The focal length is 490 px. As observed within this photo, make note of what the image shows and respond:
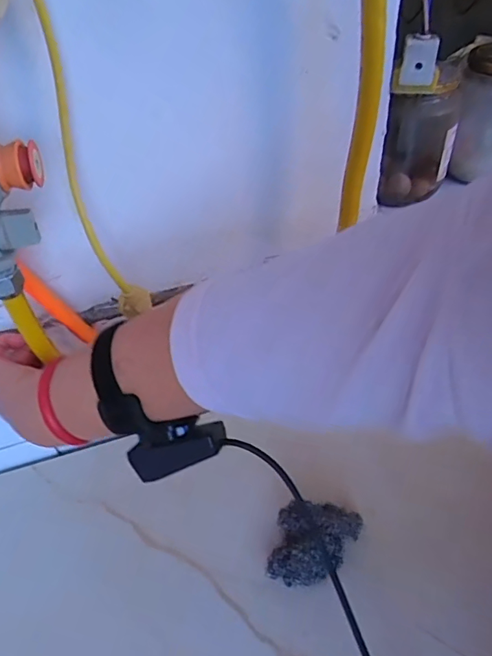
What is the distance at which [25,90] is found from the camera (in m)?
0.351

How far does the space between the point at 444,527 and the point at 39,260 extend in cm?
46.3

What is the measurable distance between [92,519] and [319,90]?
0.489m

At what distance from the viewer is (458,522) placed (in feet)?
1.630

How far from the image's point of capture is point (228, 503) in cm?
54.4

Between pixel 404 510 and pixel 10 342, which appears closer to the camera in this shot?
pixel 10 342

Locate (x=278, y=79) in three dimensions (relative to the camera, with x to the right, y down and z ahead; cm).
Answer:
(3.0, -23.1, 44.7)

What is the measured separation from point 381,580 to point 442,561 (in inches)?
2.38

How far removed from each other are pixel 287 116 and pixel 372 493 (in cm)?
39.0

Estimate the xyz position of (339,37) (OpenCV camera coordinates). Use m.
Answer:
(0.076, -0.236, 0.392)

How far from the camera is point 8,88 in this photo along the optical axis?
0.347m

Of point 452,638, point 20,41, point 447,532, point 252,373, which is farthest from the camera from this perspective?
point 447,532

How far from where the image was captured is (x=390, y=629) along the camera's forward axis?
18.08 inches

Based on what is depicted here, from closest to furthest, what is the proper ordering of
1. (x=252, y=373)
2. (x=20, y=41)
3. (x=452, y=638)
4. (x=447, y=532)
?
(x=252, y=373) → (x=20, y=41) → (x=452, y=638) → (x=447, y=532)

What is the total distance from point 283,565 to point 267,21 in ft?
1.595

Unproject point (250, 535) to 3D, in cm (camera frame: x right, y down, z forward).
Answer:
(0.4, 21.4, 51.9)

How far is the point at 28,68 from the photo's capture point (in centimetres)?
33.8

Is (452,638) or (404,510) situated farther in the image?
(404,510)

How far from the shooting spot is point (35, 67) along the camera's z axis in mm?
338

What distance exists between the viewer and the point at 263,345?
0.256 meters

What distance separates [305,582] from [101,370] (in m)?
0.293

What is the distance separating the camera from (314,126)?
483 millimetres

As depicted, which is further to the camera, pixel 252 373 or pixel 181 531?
pixel 181 531
